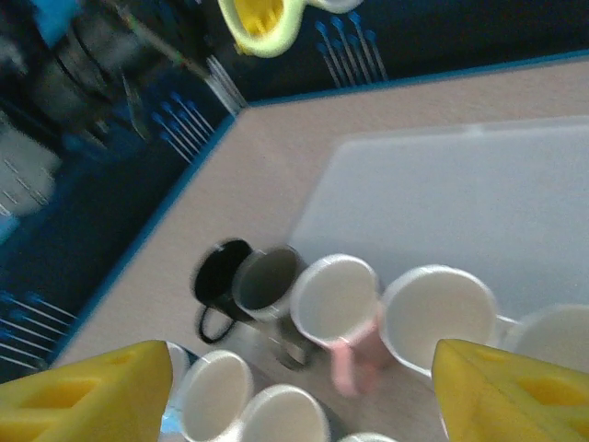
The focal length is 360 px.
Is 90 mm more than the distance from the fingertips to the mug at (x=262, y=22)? No
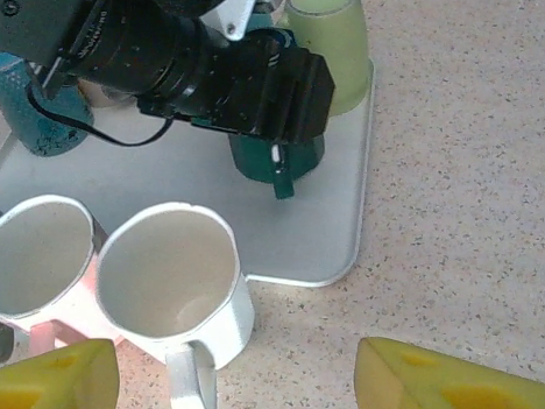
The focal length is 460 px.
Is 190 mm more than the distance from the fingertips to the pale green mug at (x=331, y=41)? No
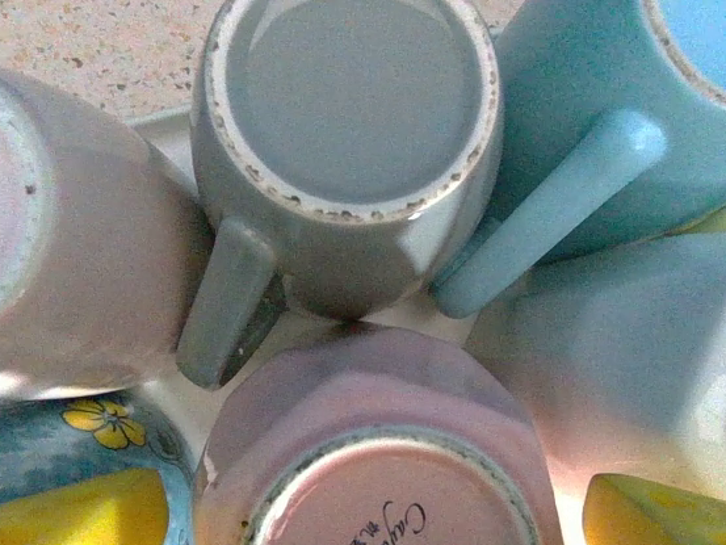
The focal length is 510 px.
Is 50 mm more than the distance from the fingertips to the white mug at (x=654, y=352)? No
